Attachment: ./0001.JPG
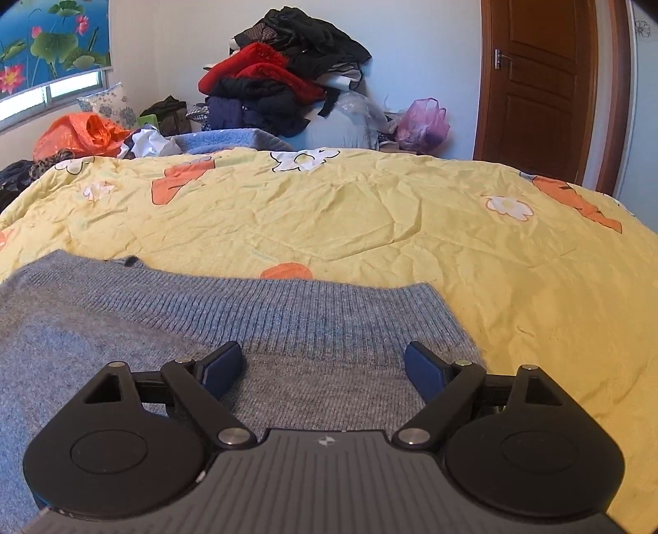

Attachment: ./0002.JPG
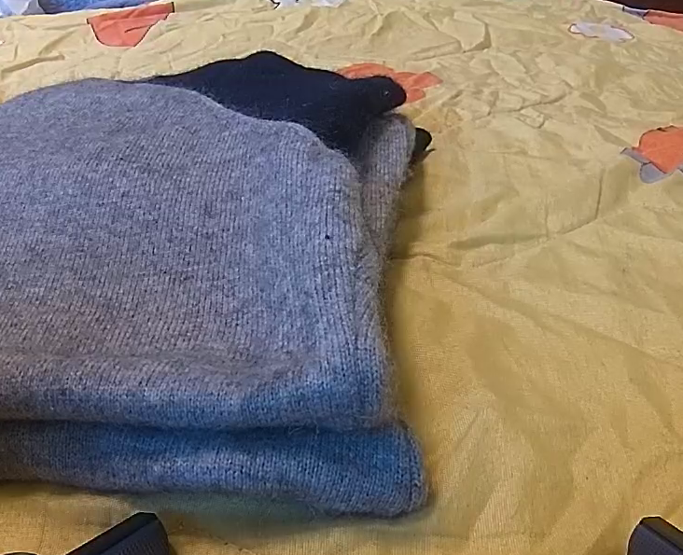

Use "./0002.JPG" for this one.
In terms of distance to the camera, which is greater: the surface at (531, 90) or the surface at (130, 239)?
The surface at (531, 90)
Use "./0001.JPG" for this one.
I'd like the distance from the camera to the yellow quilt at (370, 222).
27.3 centimetres
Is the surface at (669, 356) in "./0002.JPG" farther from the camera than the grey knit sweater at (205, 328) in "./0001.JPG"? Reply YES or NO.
YES
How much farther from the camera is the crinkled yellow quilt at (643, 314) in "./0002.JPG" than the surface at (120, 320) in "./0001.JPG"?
4.7 centimetres
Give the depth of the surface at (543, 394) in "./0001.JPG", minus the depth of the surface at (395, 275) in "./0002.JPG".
-16.0 centimetres
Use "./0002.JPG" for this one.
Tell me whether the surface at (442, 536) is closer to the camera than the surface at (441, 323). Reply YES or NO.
YES
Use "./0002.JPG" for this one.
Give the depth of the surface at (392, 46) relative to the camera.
52.1 centimetres
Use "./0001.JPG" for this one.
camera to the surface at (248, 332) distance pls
15.4 centimetres
